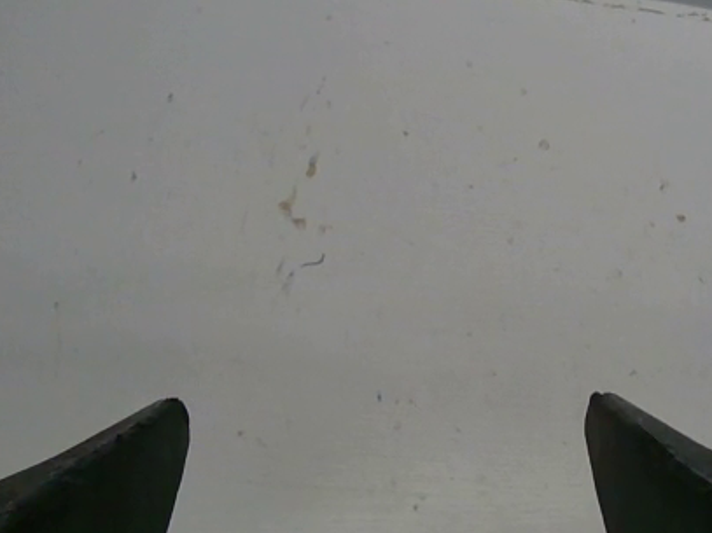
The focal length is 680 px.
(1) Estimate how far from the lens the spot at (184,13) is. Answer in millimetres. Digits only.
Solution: 487
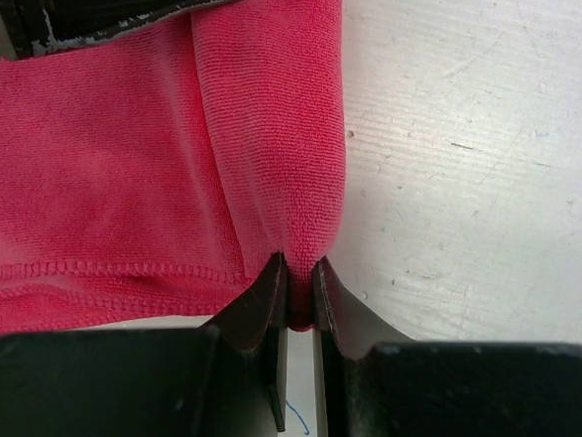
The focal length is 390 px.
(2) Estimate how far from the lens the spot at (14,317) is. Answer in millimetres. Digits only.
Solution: 189
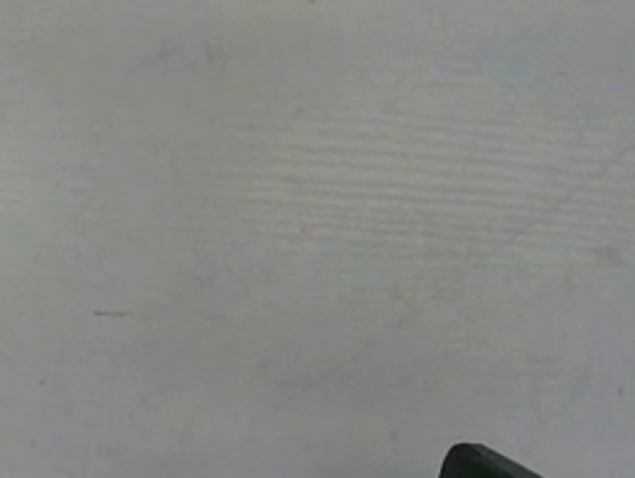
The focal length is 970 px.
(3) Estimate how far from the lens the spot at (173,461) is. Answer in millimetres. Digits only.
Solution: 301
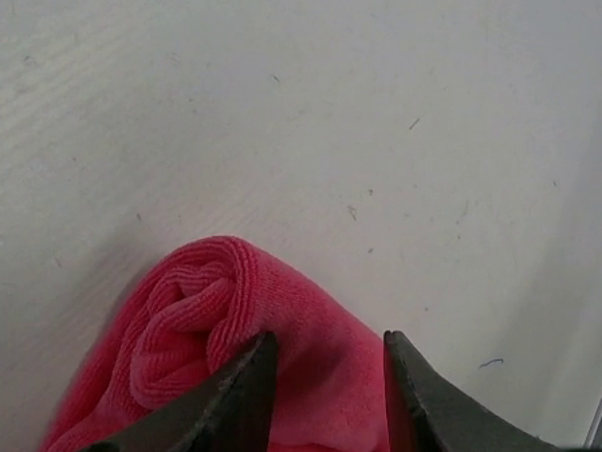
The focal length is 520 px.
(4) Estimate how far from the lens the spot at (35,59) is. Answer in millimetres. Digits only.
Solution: 167
